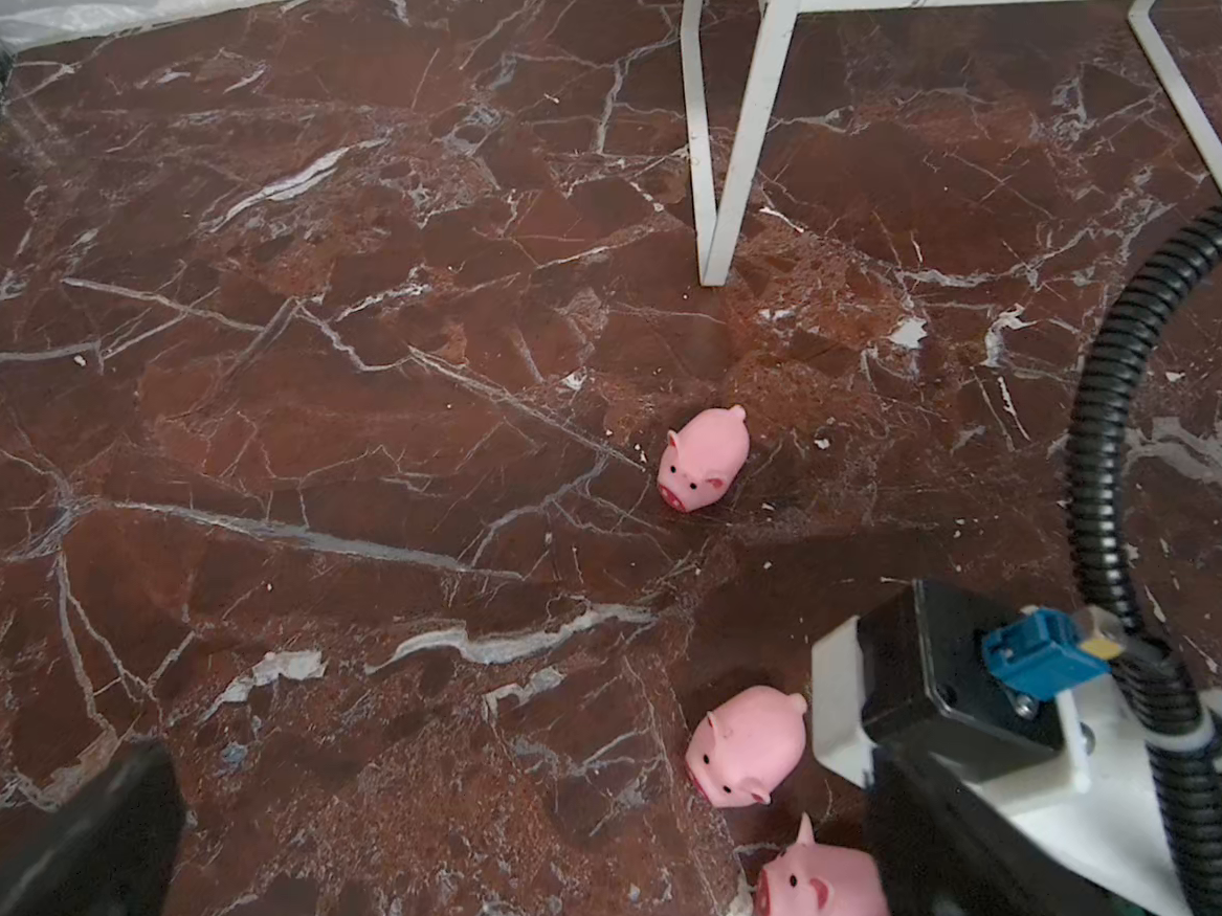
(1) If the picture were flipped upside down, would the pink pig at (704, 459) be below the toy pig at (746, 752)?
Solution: yes
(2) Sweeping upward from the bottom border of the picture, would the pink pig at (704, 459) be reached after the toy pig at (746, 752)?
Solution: yes
